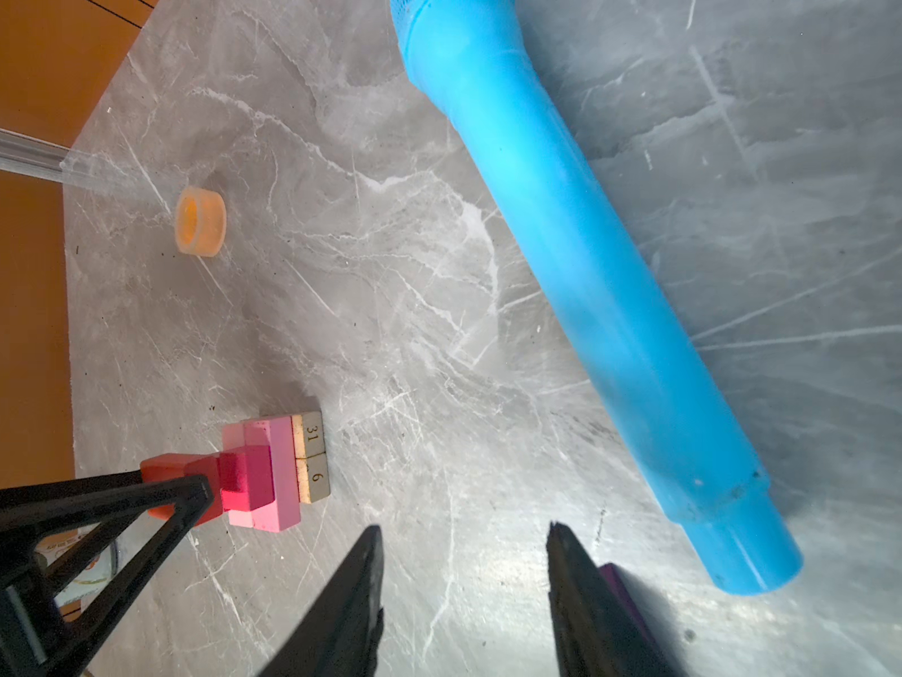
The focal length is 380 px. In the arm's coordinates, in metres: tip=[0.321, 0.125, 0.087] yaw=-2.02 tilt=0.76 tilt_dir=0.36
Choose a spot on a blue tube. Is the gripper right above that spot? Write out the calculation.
Blue tube: pixel (461, 43)
Going straight down, the gripper lands at: (565, 463)
Error right in the image: about -0.020 m
Error up in the image: about 0.146 m
Image right, in the arm's axes = (cos(yaw), sin(yaw)) = (cos(-2.02), sin(-2.02)) = (-0.434, -0.901)
Image up, in the arm's axes = (-sin(yaw), cos(yaw)) = (0.901, -0.434)
Move = error right * image right + error up * image up = -0.020 * (-0.434, -0.901) + 0.146 * (0.901, -0.434) = (0.140, -0.045) m
Goal = tip + move = (0.321, 0.125) + (0.140, -0.045) = (0.461, 0.080) m
Distance to move = sqrt(0.140^2 + (-0.045)^2) = 0.147 m
Lined up (within 0.02 m)? 0.147 >= 0.02, so no
